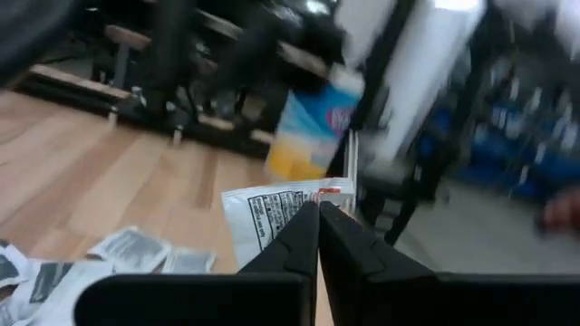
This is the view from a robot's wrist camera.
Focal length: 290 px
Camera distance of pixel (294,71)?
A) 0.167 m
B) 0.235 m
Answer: B)
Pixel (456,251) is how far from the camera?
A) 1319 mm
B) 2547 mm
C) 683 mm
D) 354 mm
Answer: B)
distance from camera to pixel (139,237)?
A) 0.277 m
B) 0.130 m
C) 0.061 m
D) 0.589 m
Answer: A)
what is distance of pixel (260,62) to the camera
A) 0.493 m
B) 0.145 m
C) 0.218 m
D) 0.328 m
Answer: C)
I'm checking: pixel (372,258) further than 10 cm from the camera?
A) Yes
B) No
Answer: B)
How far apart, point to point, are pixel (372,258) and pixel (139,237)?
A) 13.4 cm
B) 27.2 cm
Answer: B)
